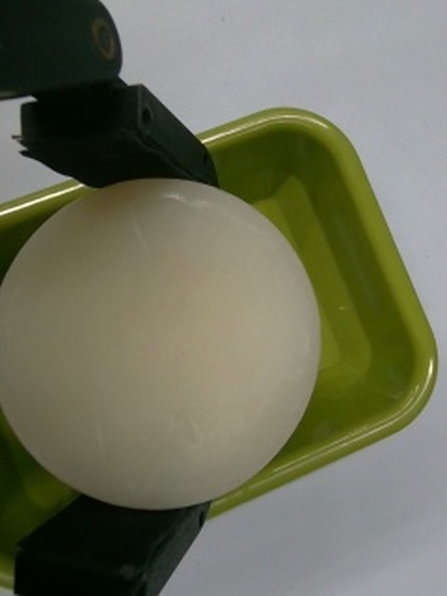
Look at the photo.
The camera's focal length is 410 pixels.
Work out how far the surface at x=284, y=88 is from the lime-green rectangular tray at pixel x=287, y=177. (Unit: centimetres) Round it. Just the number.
4

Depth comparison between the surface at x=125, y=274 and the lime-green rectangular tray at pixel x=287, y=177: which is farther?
lime-green rectangular tray at pixel x=287, y=177

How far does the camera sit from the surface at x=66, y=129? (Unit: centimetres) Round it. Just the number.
7

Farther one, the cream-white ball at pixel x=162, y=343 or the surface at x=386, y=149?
surface at x=386, y=149

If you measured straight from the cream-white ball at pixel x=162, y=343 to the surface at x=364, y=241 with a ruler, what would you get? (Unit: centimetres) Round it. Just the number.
6

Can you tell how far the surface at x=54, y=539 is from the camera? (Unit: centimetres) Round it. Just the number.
7

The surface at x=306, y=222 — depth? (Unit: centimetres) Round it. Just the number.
12

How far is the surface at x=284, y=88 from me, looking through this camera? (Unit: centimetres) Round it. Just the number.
14

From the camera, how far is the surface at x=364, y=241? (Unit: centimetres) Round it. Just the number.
11

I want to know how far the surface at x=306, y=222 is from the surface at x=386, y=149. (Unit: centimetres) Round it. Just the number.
5

